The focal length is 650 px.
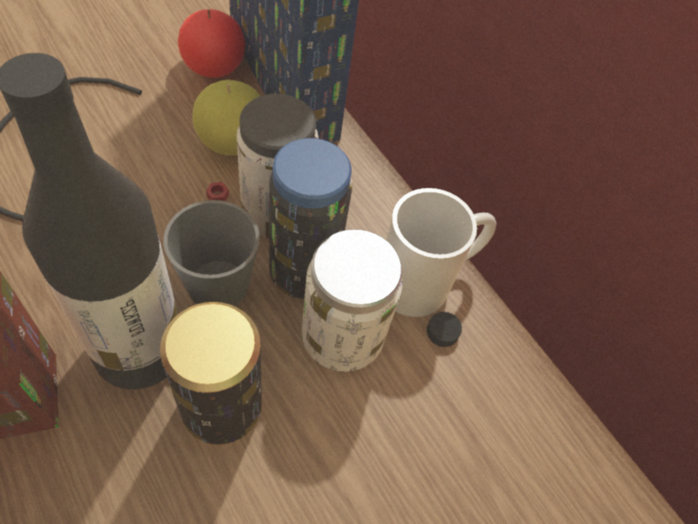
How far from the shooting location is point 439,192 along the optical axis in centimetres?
55.4

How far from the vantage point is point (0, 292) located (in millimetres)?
426

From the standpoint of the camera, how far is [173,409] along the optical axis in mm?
533

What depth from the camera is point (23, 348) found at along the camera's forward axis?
0.455 metres

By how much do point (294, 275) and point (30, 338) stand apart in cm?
20.8

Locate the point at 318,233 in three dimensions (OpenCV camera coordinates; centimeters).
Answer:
(-2.3, -2.2, 50.9)

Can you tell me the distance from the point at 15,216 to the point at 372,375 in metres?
0.363

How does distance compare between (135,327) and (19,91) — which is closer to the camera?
(19,91)

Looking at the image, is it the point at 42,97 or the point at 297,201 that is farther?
the point at 297,201

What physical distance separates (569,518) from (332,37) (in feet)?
1.476

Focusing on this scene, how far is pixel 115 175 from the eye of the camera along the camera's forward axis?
0.379 meters

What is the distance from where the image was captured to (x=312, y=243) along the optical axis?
0.518m

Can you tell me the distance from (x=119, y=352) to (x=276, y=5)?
1.124 ft

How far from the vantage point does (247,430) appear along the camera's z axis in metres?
0.518

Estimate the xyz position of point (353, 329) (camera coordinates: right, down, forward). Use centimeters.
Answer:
(0.4, 5.1, 49.3)

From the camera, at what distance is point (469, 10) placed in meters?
0.925

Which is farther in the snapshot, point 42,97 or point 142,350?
point 142,350
